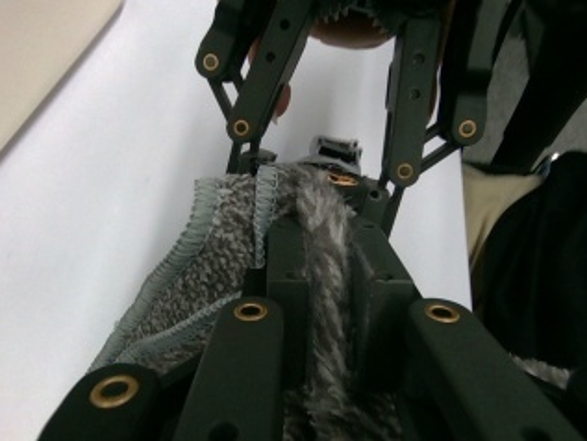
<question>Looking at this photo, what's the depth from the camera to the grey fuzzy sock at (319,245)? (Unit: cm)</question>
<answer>Approximately 8.6 cm.</answer>
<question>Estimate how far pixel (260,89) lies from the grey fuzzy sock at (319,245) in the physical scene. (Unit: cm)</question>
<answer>Approximately 6.6 cm.</answer>
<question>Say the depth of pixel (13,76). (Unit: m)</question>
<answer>Approximately 0.240 m.</answer>
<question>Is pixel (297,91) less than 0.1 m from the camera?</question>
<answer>Nope.</answer>
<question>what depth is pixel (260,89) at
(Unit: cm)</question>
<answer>Approximately 13.0 cm.</answer>
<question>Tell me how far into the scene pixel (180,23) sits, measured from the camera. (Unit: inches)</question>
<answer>Approximately 12.4 in.</answer>
